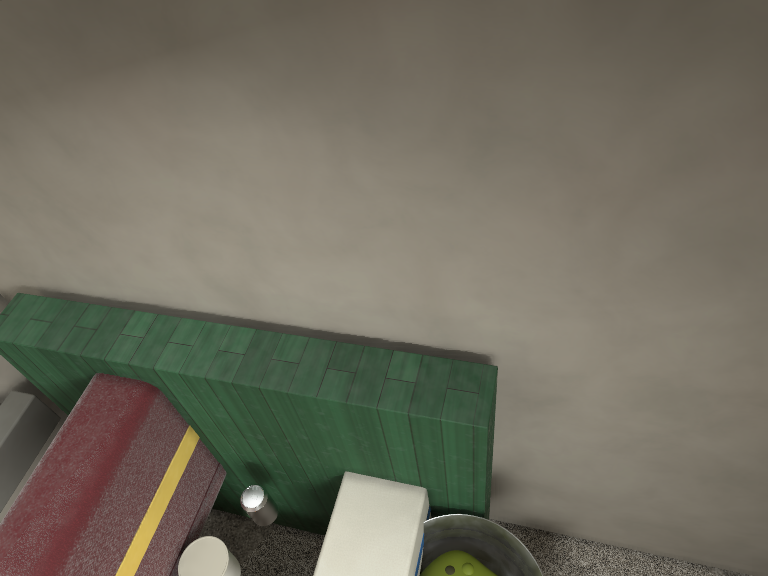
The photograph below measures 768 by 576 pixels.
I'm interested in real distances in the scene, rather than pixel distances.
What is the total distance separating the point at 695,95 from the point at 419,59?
0.48m

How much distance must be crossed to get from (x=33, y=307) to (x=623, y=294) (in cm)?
190.0

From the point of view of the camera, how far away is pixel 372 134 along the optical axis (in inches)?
48.81

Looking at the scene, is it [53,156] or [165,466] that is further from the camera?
[165,466]

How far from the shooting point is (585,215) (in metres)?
1.26

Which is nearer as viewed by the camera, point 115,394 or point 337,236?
point 337,236

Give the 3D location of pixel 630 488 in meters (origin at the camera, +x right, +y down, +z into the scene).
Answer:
(0.916, 0.745, 2.213)

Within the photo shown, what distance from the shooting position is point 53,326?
1997mm

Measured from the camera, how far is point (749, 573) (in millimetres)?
2557

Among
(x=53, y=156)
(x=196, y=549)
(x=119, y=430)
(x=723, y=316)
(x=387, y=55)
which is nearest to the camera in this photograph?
(x=387, y=55)

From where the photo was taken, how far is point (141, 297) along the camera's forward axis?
202.8 centimetres

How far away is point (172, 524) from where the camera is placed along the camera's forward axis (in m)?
2.13

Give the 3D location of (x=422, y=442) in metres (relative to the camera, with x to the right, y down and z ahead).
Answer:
(0.114, 0.456, 1.758)

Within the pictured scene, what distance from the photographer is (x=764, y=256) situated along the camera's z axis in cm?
122.8

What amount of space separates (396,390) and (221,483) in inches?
45.75

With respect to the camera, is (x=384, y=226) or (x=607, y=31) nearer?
(x=607, y=31)

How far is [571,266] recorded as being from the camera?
4.567 ft

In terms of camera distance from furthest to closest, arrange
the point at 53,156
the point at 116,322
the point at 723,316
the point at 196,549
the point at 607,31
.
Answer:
the point at 196,549 > the point at 116,322 > the point at 53,156 > the point at 723,316 > the point at 607,31

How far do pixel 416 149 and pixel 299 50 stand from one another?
0.988 ft

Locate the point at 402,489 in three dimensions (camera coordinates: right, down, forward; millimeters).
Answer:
(64, 693, 2046)

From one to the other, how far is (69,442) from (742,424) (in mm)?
1998

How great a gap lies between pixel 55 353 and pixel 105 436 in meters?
0.35

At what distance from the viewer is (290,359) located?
5.906ft
